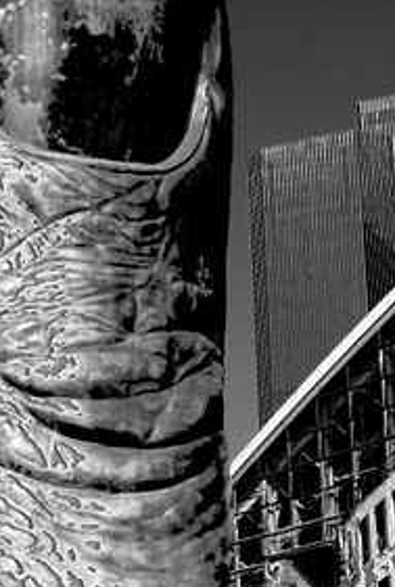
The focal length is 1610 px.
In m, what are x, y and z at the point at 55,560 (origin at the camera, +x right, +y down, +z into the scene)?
(-0.60, 1.12, 6.70)

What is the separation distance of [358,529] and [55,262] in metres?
44.4

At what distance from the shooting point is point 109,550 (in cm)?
675

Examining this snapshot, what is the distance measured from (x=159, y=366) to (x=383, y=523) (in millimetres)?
42327

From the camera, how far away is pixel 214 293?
7.60m

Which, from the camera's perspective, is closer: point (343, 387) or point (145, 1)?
point (145, 1)

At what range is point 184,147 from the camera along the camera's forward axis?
295 inches

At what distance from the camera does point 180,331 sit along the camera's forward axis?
7.28 m

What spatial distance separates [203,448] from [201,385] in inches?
11.4

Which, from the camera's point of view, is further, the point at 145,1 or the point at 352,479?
the point at 352,479

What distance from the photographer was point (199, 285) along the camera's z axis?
24.5 feet

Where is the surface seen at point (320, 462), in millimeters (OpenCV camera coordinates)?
(3861, 5297, 50374)

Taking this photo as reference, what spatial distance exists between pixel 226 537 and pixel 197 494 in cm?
28

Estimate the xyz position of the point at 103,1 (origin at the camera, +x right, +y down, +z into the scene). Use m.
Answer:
(-0.42, -1.31, 7.33)

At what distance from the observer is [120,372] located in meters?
7.00

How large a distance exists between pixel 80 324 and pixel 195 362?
1.99ft

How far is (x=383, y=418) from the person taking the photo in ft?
158

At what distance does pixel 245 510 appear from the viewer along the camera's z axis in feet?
169

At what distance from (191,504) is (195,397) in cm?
49

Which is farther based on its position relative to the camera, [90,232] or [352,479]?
[352,479]

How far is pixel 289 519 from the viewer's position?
174ft
